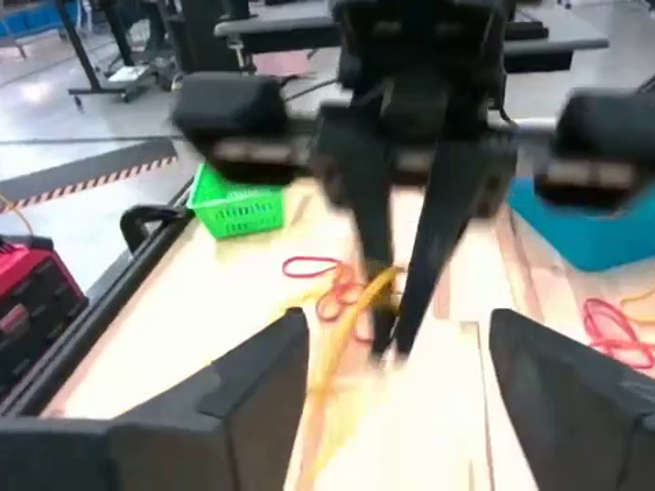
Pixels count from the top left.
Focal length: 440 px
Is point (411, 438) farther from the camera than point (452, 57)?
yes
Is point (108, 250) farther from the camera than point (355, 147)?
yes
Is point (505, 266) farther from the camera than point (595, 237)?
yes
Can you tell how far point (142, 102) is from the camera in cm?
Roughly 399.1 cm from the viewpoint.
Distance from point (595, 237) to point (452, 57) in cm?
approx 30.0 cm
